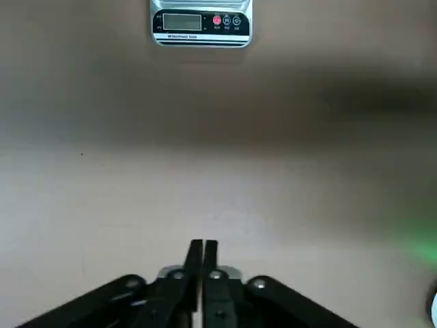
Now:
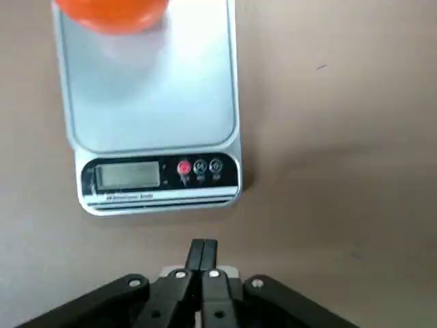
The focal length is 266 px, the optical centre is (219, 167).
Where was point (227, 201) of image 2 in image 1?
[242, 44]
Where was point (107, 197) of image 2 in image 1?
[168, 35]
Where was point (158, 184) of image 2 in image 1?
[200, 30]
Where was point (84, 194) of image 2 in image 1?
[154, 32]
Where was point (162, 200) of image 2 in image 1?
[202, 40]
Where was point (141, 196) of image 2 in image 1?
[189, 36]
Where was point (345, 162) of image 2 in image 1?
[318, 33]
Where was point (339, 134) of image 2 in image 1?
[315, 13]
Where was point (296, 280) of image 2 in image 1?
[283, 109]
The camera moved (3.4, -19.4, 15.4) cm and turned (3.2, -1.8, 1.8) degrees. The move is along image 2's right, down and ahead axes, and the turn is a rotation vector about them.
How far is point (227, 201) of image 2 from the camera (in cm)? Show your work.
Same point in image 1: (242, 44)
Lens distortion: small
Corrected for the turn = (242, 44) rotated by (-3.2, 1.8, -1.8) degrees = (246, 60)
Disparity in y = 60 - 201 = -141 px
Pixels from centre = 60 - 167 = -107 px
Depth = (focal length · move down - pixels from centre · move ahead) / disparity = (266 · (-19.4) - (-107) · 15.4) / (-141) = (-5160.4 - (-1647.8)) / (-141) = -3512.6 / (-141) = 24.9 cm
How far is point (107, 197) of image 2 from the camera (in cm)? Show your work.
Same point in image 1: (168, 35)
Lens distortion: small
Corrected for the turn = (168, 35) rotated by (-3.2, 1.8, -1.8) degrees = (174, 55)
Disparity in y = 55 - 197 = -142 px
Pixels from centre = 55 - 167 = -112 px
Depth = (focal length · move down - pixels from centre · move ahead) / disparity = (266 · (-19.4) - (-112) · 15.4) / (-142) = (-5160.4 - (-1724.8)) / (-142) = -3435.6 / (-142) = 24.2 cm
